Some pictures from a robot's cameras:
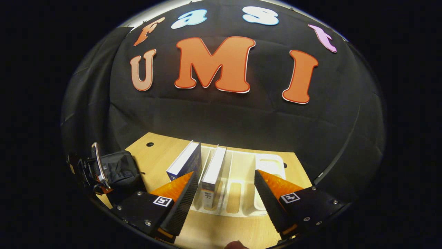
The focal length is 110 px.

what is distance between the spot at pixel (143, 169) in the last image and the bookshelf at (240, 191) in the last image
47.7 cm
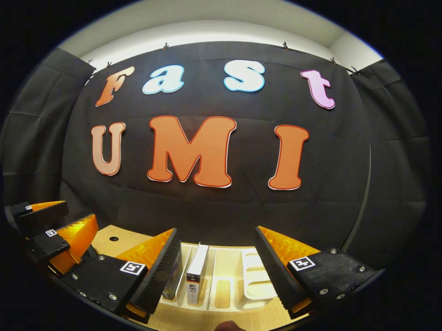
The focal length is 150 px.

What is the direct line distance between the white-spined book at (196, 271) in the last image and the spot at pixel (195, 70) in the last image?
79.1 cm
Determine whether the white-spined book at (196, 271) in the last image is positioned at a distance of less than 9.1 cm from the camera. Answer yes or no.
no
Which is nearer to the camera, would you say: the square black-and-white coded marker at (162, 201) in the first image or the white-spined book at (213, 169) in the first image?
the square black-and-white coded marker
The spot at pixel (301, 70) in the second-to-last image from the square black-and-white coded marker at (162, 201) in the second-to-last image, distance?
58.2 cm
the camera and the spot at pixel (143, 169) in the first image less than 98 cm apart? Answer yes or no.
yes
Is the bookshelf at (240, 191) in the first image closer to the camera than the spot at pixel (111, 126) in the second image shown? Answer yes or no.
yes
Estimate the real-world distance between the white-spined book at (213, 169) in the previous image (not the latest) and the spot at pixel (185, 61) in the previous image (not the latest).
48.7 cm
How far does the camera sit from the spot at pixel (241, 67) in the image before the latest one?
37.4 cm
